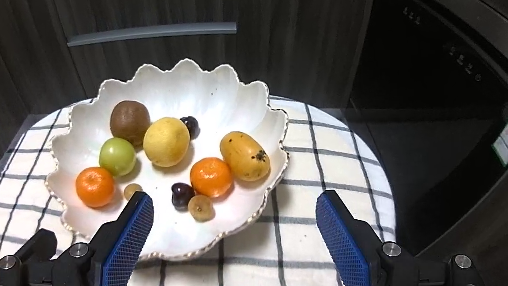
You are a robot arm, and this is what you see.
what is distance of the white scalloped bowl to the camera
38.2cm
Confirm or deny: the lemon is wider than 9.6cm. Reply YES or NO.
NO
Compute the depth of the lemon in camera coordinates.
30.0cm
